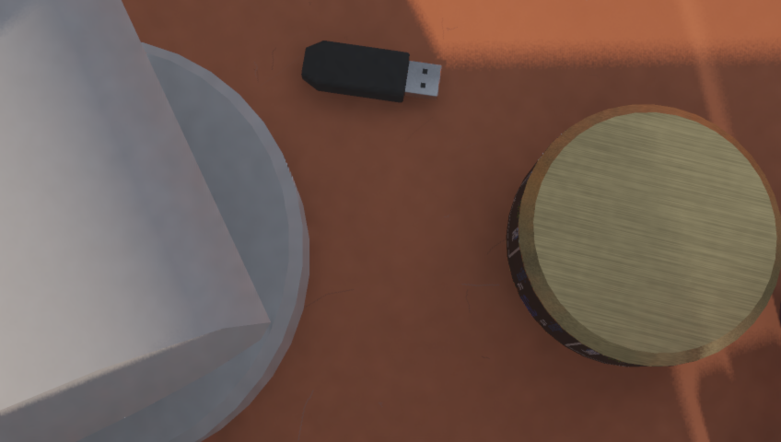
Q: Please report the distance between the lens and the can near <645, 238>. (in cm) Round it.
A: 27 cm.
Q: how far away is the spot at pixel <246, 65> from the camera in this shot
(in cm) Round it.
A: 31 cm.
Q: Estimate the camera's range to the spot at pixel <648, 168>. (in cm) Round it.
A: 27 cm.
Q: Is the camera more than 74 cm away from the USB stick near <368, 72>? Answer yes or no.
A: No.
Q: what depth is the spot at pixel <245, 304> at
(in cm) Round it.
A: 15 cm.
